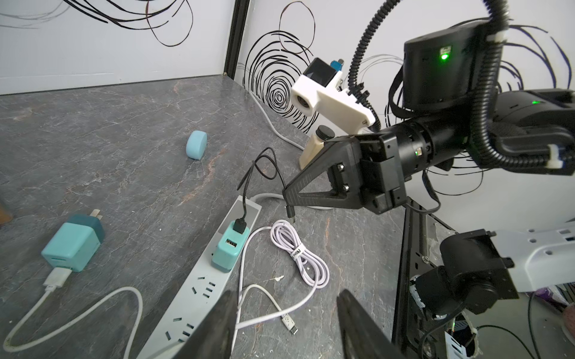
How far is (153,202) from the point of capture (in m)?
0.30

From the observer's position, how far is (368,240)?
1.403 feet

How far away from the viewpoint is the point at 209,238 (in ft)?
0.99

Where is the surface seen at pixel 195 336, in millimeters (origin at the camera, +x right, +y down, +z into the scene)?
(-29, 47, 65)

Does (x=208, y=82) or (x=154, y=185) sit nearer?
(x=154, y=185)

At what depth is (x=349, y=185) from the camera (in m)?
0.21

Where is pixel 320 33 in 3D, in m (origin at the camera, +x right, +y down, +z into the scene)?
(0.097, -0.386, 0.556)

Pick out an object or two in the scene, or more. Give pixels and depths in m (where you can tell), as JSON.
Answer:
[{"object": "loose white cable", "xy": [289, 323]}, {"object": "long white power strip", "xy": [199, 286], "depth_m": 0.229}, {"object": "teal cube charger", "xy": [227, 249], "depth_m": 0.222}]

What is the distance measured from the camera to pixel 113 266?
0.24 metres

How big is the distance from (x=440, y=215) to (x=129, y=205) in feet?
2.46

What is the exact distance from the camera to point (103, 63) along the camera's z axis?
440 millimetres

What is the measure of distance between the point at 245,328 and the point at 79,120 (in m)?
0.42

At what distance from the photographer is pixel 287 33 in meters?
0.60

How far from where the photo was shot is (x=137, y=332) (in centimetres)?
20.8

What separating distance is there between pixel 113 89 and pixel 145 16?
0.576 ft

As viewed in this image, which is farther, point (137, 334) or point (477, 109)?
point (137, 334)

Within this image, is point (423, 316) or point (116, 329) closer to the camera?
point (116, 329)

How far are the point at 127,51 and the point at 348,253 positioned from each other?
642 millimetres
